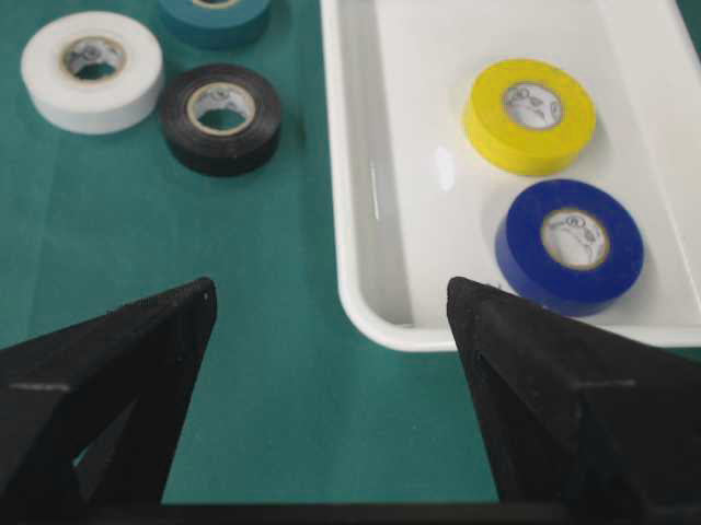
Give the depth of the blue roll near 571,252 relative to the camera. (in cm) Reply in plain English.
37.6 cm or so.
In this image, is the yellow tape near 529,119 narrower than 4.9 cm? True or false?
False
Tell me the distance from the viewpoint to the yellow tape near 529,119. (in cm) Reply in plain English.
It's about 42.6 cm away.
